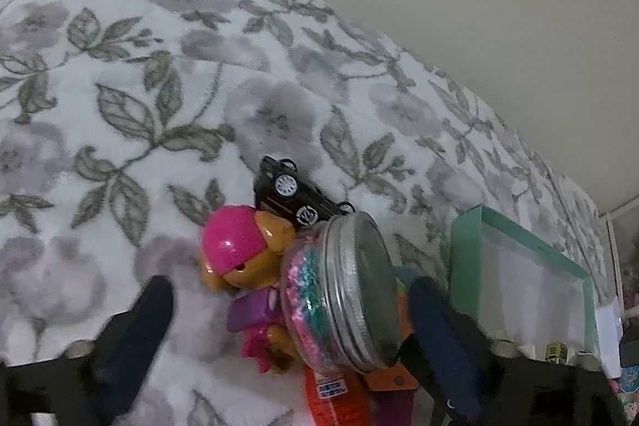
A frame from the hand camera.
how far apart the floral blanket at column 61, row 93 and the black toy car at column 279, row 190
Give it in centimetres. 15 centimetres
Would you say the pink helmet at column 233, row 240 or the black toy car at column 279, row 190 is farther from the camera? the black toy car
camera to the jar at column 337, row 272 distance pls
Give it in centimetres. 11 centimetres
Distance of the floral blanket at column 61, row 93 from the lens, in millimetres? 173 millimetres
